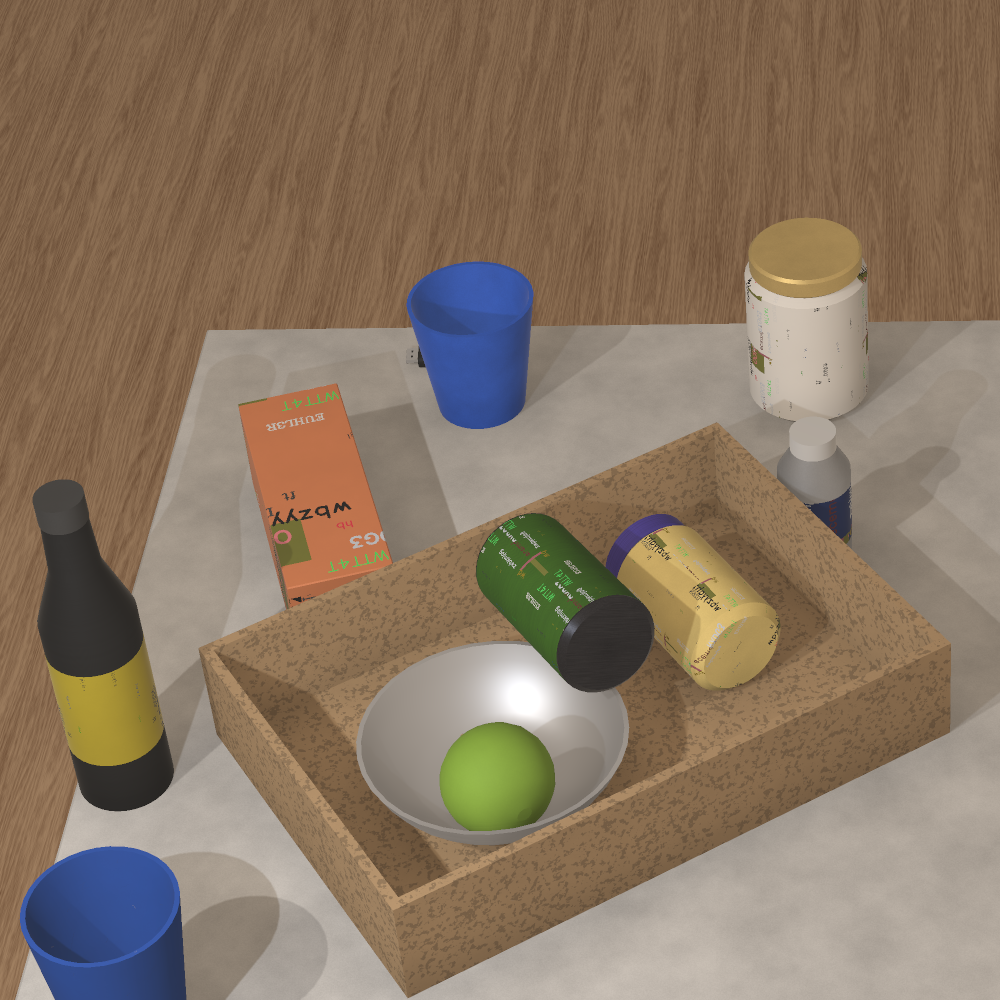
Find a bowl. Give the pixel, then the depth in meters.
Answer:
[473, 697], 1.852 meters

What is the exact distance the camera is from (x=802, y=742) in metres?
1.755

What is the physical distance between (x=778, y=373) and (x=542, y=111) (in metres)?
1.583

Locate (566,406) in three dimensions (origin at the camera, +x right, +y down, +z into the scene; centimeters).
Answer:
(4.7, -6.6, 210.3)

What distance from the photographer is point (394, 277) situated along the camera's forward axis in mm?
3333

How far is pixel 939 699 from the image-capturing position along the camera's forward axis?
1.799 metres

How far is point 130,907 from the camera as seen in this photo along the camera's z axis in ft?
5.500

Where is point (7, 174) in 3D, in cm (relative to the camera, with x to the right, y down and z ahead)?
(-59.3, -39.2, 356.8)

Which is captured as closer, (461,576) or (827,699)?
(827,699)

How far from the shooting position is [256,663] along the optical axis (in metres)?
1.854

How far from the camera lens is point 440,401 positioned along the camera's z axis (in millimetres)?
2092

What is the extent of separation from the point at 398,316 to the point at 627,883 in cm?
160.2

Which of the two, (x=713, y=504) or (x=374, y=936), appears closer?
(x=374, y=936)

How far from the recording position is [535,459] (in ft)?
6.763

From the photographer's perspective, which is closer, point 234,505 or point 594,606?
point 594,606

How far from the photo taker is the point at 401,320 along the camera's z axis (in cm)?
327.0

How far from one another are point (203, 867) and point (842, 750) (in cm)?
39.2

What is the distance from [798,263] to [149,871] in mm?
642
